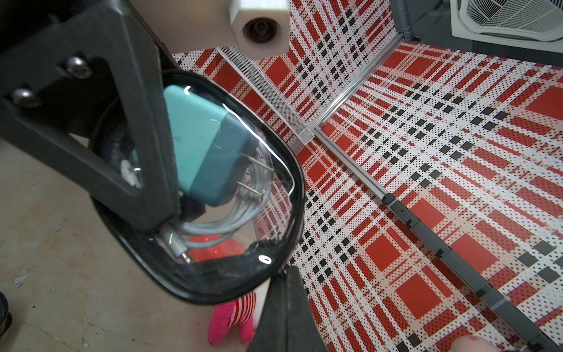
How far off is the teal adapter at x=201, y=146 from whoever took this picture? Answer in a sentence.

It's 0.089 m away.

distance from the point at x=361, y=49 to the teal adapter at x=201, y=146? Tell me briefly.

Looks like 0.905 m.

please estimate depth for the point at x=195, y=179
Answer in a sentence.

The camera is 0.089 m from the point at x=195, y=179.

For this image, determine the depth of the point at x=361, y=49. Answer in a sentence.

That's 0.791 m.

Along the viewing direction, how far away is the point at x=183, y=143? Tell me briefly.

Depth: 0.089 m.

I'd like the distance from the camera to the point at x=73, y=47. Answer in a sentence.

Its depth is about 0.072 m.

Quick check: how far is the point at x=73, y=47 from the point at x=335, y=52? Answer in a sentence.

I get 0.837 m.

